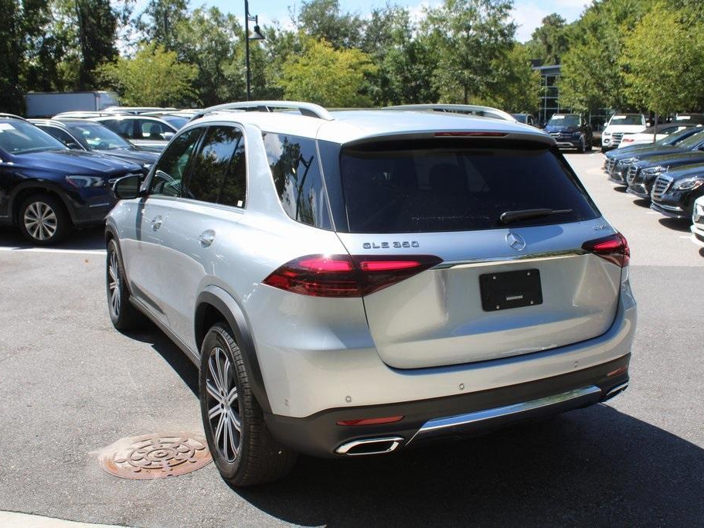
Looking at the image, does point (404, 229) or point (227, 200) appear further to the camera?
point (227, 200)

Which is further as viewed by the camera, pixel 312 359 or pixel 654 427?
pixel 654 427

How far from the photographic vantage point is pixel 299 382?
2.95 m

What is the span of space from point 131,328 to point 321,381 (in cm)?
364

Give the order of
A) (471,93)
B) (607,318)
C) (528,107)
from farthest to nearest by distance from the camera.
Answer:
(528,107) → (471,93) → (607,318)

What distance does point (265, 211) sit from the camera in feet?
11.2

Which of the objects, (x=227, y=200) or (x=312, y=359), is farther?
(x=227, y=200)

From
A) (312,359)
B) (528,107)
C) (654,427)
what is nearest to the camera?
(312,359)

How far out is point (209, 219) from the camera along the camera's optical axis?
3.91 m

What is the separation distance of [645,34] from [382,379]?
2718 centimetres

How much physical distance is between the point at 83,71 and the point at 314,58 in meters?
22.9

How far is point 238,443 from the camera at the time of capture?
3.42 m

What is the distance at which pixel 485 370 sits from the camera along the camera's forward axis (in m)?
3.09

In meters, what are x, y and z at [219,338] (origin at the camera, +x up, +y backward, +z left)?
(-0.36, -3.48, 0.64)

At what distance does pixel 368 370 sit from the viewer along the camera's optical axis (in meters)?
2.92

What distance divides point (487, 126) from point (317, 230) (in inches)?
42.2

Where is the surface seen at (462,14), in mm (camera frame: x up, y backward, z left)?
(14470, -41872, -6406)

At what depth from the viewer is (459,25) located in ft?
139

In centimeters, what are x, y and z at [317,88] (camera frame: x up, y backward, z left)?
(929, -3825, 184)

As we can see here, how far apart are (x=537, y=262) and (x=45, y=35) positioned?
2038 inches

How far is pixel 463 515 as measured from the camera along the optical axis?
330 centimetres

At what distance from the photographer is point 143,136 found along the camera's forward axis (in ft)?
58.1

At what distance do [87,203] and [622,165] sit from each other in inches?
483
